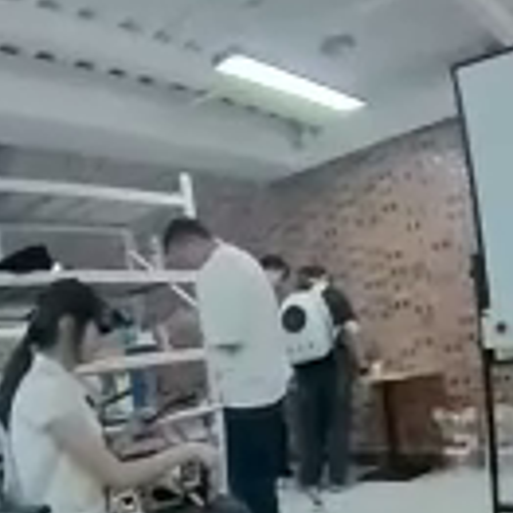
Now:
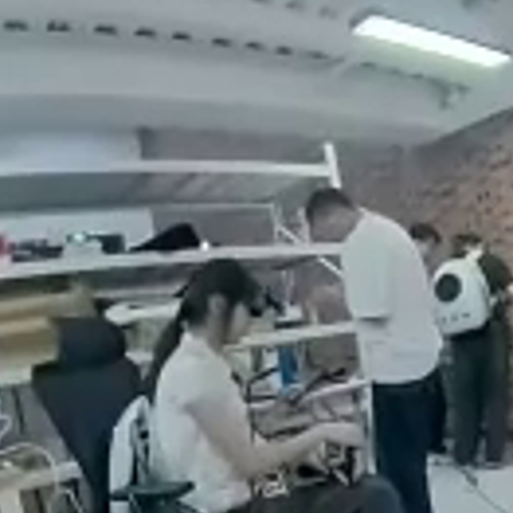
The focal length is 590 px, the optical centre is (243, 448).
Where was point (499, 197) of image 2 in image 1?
[345, 234]
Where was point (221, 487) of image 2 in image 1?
[79, 510]
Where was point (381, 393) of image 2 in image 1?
[232, 418]
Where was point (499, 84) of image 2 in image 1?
[349, 127]
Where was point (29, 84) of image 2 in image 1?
out of view
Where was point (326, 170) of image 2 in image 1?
[181, 200]
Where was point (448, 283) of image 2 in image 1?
[294, 314]
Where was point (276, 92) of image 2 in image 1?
[134, 119]
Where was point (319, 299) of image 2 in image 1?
[171, 325]
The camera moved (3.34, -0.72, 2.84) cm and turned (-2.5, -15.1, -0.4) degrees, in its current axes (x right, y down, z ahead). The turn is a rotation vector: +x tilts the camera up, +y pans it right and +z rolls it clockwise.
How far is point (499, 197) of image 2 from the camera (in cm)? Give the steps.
In image 1: (345, 234)
Lens distortion: too large to triangulate
Depth by eye ≈ 356.2 cm
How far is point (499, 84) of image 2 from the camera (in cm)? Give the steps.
In image 1: (349, 127)
Lens distortion: too large to triangulate
Depth by eye ≈ 335.7 cm
